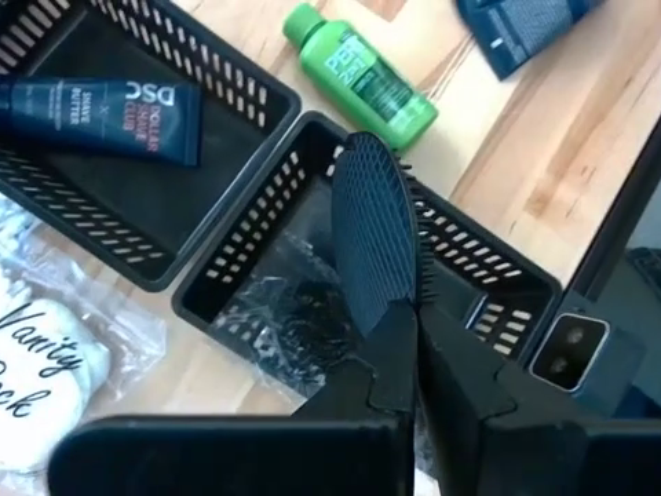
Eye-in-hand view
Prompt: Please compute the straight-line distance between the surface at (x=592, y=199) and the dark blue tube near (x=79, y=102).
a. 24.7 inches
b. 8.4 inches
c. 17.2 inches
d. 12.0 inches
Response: d

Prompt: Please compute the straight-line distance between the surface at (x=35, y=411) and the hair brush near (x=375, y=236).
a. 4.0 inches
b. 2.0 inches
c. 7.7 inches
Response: c

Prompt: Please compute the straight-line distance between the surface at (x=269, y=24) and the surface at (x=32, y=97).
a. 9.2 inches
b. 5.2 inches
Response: b

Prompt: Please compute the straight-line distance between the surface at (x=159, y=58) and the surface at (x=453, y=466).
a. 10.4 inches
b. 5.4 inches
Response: a

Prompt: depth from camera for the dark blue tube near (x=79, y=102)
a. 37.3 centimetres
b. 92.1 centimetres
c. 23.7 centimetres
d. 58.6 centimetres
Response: c

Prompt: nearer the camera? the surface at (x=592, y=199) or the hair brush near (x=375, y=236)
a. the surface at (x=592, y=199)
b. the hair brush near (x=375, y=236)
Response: b

